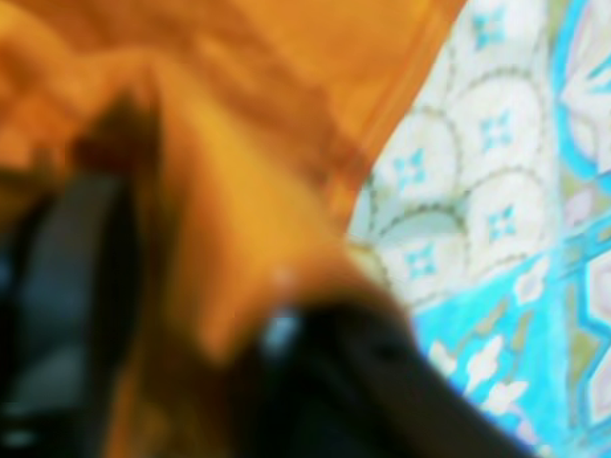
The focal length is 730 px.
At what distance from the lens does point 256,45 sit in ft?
0.537

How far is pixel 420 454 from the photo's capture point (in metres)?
0.072

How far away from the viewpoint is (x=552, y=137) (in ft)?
0.769

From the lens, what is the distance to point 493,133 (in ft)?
0.735

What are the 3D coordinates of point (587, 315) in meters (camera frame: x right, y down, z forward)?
(0.090, 0.030, 0.264)

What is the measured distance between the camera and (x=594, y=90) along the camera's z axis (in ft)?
0.778

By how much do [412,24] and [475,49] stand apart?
3.8 centimetres

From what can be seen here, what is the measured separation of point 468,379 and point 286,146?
11.4cm

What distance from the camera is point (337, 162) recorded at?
0.180 metres

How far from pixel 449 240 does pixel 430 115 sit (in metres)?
0.038

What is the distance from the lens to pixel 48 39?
141mm

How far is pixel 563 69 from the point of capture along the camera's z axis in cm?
22.9

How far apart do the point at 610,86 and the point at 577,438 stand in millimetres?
123

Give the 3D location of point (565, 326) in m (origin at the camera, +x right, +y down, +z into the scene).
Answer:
(0.083, 0.033, 0.261)

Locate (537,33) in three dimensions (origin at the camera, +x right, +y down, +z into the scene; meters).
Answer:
(0.061, -0.053, 0.222)

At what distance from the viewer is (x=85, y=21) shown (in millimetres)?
145
